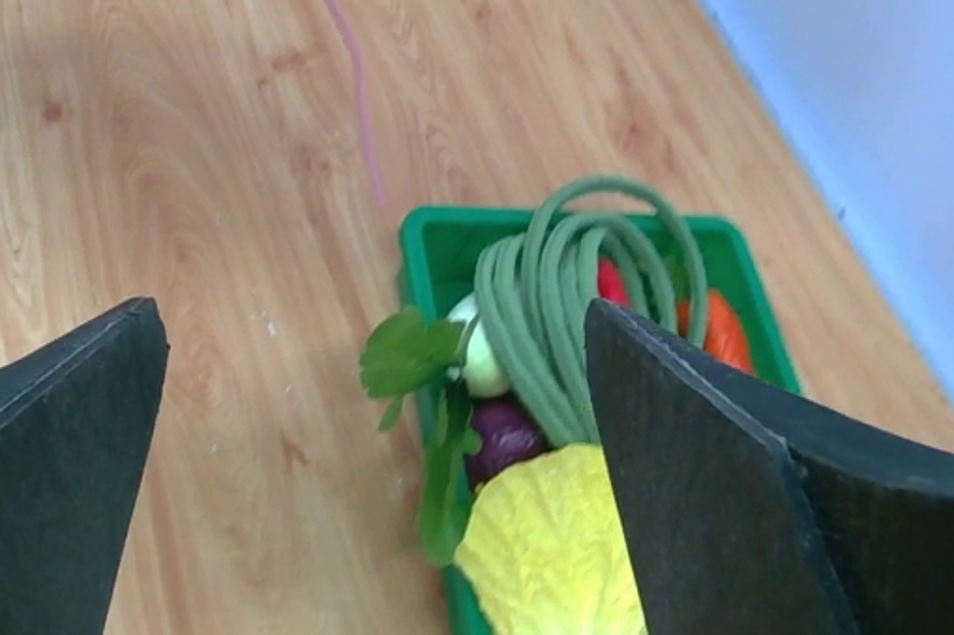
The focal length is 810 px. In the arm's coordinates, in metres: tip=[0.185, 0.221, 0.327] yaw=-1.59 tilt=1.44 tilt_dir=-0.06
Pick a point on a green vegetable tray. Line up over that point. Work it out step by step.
Green vegetable tray: at (445, 231)
Going straight down, the gripper lands at: (177, 576)
Offset right in the image: about 0.127 m
Offset up in the image: about 0.192 m
Image right, in the arm's axes = (cos(yaw), sin(yaw)) = (cos(-1.59), sin(-1.59)) = (-0.019, -1.000)
Image up, in the arm's axes = (-sin(yaw), cos(yaw)) = (1.000, -0.019)
Move = offset right * image right + offset up * image up = 0.127 * (-0.019, -1.000) + 0.192 * (1.000, -0.019) = (0.190, -0.131) m
Goal = tip + move = (0.185, 0.221) + (0.190, -0.131) = (0.375, 0.090) m
Distance to move = sqrt(0.190^2 + (-0.131)^2) = 0.231 m
Already lined up (within 0.02 m)? 0.231 >= 0.02, so no
